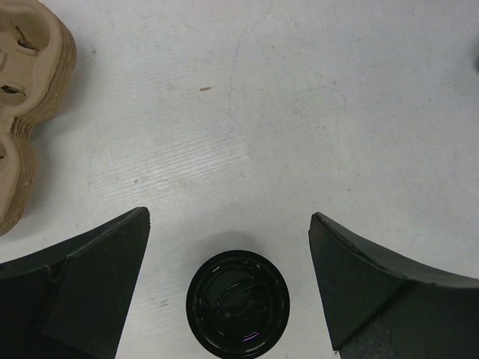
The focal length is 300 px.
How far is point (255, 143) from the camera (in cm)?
31.9
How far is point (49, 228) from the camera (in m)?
0.30
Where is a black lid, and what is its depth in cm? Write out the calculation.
Location: (238, 297)
Opposite edges: (186, 304), (289, 304)
Size in pixels = 289 - 186 = 103 px
True size ≈ 9.0 cm
Depth = focal length * true size / size in pixels = 300 * 9.0 / 103 = 26.2 cm
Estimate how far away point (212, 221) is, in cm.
31.1
